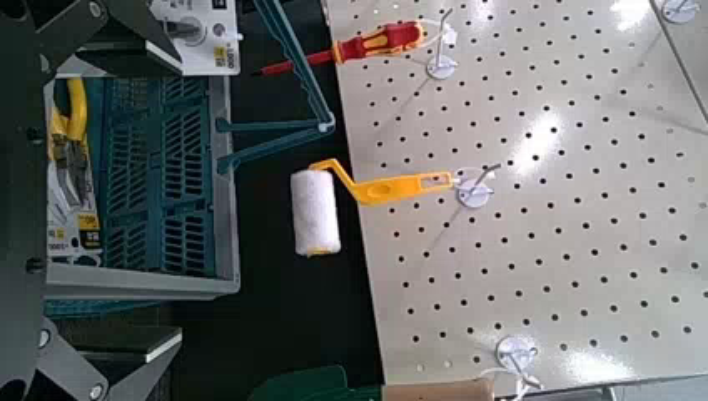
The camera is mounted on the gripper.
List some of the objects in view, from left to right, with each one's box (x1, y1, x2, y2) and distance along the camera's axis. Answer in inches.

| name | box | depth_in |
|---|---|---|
| teal plastic basket | [45, 77, 215, 317] | 15.2 |
| yellow pliers | [50, 79, 88, 206] | 13.0 |
| red screwdriver | [252, 22, 424, 75] | 15.4 |
| yellow paint roller | [291, 159, 454, 257] | 13.6 |
| white pegboard | [329, 0, 708, 389] | 15.1 |
| white pegboard hook | [426, 8, 458, 80] | 18.3 |
| white pegboard hook | [454, 164, 501, 209] | 16.3 |
| white pegboard hook | [496, 336, 543, 401] | 14.5 |

